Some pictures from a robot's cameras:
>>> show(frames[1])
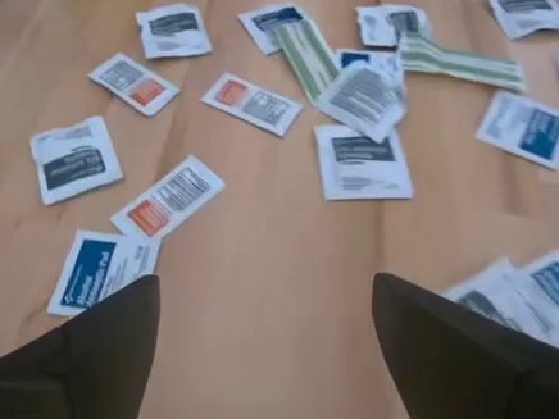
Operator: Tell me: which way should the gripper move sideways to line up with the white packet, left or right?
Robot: Left.
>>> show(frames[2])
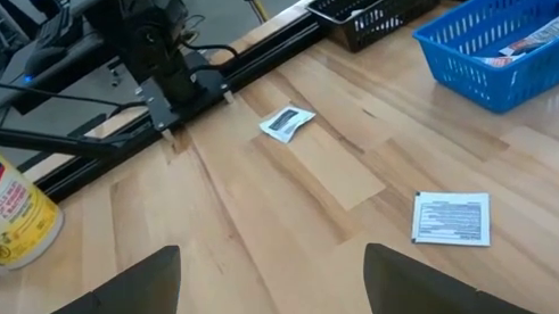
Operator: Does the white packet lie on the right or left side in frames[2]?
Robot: Right.
